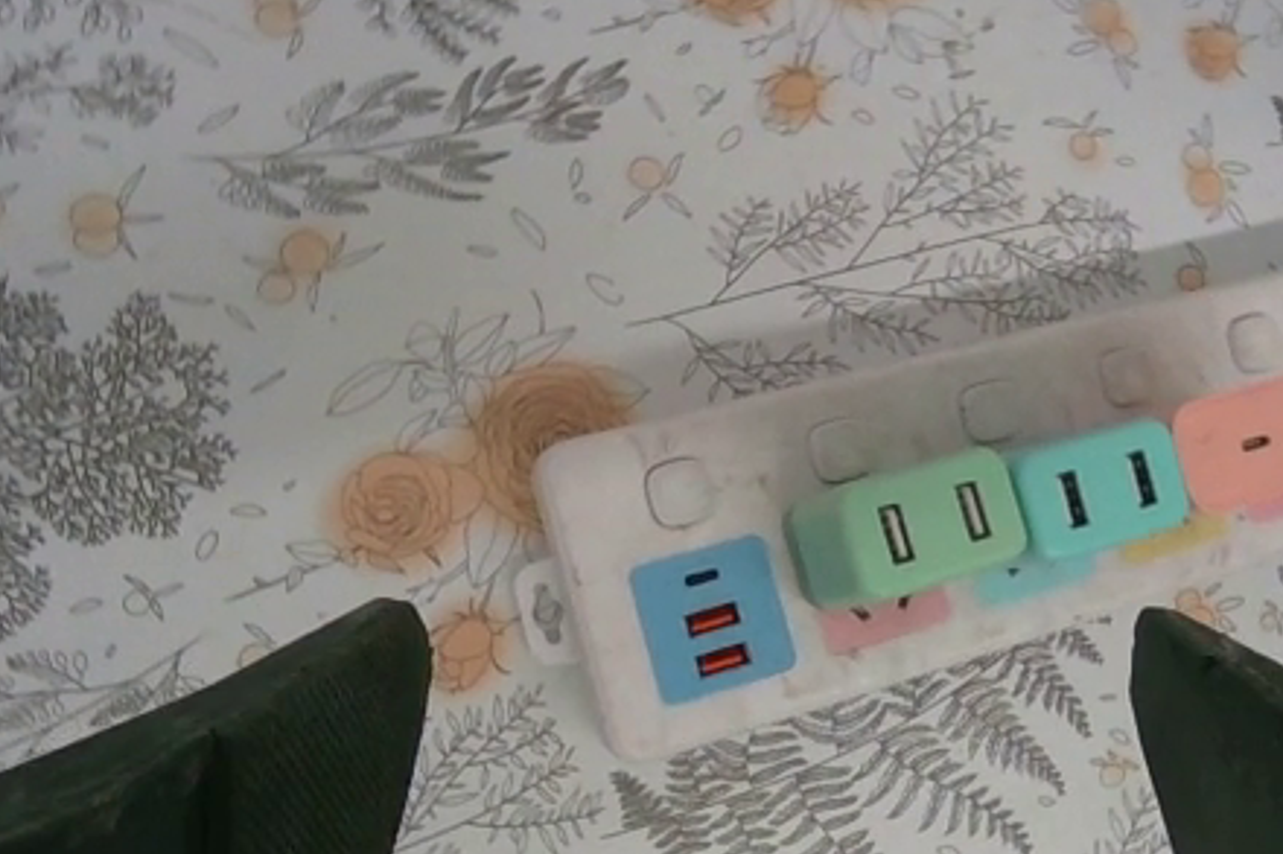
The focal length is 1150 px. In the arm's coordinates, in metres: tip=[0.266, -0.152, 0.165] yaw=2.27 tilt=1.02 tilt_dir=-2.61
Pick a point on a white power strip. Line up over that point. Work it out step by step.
White power strip: pixel (707, 479)
Going straight down, the gripper lands at: (638, 627)
Gap right in the image ≈ 0.015 m
Gap up in the image ≈ 0.035 m
Image right, in the arm's axes = (cos(yaw), sin(yaw)) = (cos(2.27), sin(2.27)) = (-0.644, 0.765)
Image up, in the arm's axes = (-sin(yaw), cos(yaw)) = (-0.765, -0.644)
Move = gap right × image right + gap up × image up = 0.015 × (-0.644, 0.765) + 0.035 × (-0.765, -0.644) = (-0.036, -0.011) m
Target = tip + move = (0.266, -0.152) + (-0.036, -0.011) = (0.230, -0.163) m
Length of the move = √((-0.036)² + (-0.011)²) = 0.038 m
Lined up before moving (within 0.02 m)? 0.038 ≥ 0.02, so no
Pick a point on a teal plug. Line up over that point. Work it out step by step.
Teal plug: pixel (887, 537)
Going straight down, the gripper lands at: (638, 627)
Gap right in the image ≈ 0.045 m
Gap up in the image ≈ 0.019 m
Image right, in the arm's axes = (cos(yaw), sin(yaw)) = (cos(2.27), sin(2.27)) = (-0.644, 0.765)
Image up, in the arm's axes = (-sin(yaw), cos(yaw)) = (-0.765, -0.644)
Move = gap right × image right + gap up × image up = 0.045 × (-0.644, 0.765) + 0.019 × (-0.765, -0.644) = (-0.044, 0.022) m
Target = tip + move = (0.266, -0.152) + (-0.044, 0.022) = (0.222, -0.130) m
Length of the move = √((-0.044)² + 0.022²) = 0.049 m
Lined up before moving (within 0.02 m)? 0.049 ≥ 0.02, so no
